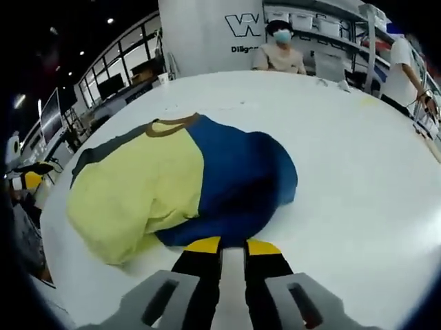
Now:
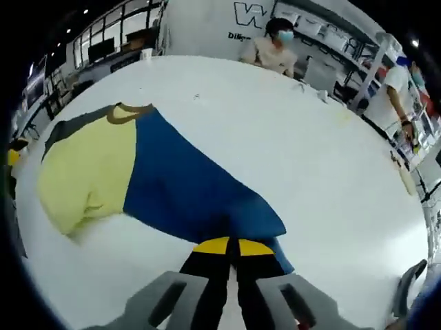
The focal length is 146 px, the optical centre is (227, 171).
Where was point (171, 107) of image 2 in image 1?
[219, 114]
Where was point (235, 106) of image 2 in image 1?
[281, 106]
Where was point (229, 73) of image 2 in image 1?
[256, 80]
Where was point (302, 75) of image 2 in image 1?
[314, 72]
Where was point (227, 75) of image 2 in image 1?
[256, 82]
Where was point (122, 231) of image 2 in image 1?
hidden
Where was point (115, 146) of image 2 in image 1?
[169, 156]
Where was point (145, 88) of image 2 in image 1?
[179, 103]
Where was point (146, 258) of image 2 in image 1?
hidden
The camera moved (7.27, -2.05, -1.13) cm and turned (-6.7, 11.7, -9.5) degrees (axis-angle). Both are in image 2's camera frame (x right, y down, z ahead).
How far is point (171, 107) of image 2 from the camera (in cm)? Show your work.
In image 1: (219, 114)
Lens distortion: too large to triangulate
Estimated depth ~ 28.3 cm
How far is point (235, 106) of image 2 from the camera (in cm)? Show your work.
In image 1: (281, 106)
Lens distortion: too large to triangulate
Estimated depth ~ 31.2 cm
